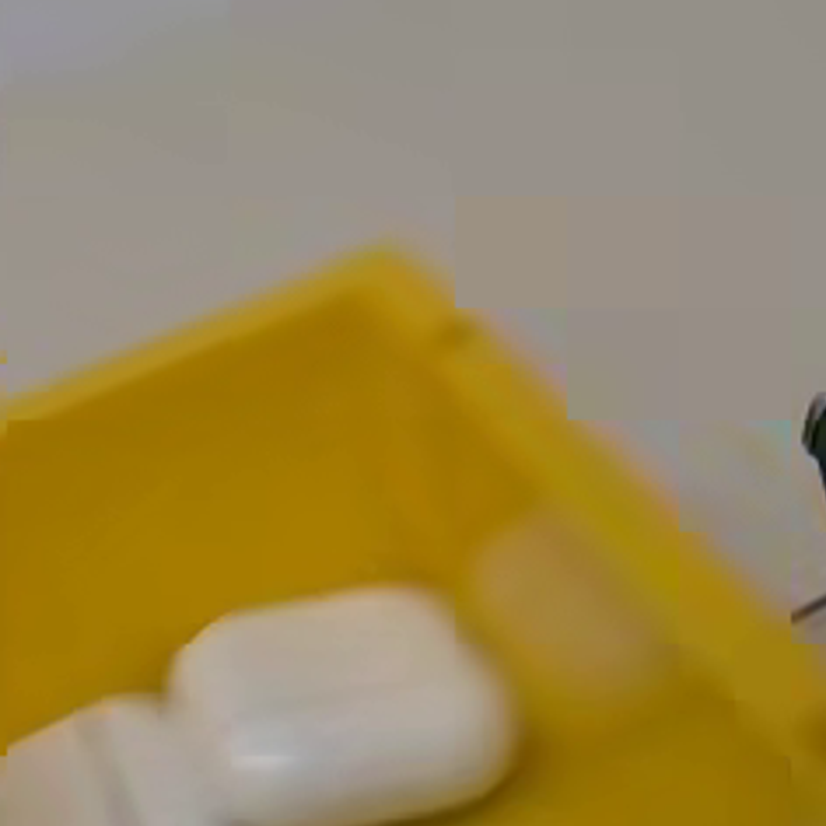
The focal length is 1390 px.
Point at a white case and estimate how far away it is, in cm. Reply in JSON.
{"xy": [344, 712], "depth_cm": 21.5}
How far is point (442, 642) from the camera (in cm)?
22.2
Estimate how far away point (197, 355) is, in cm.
21.9
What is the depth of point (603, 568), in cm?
17.1
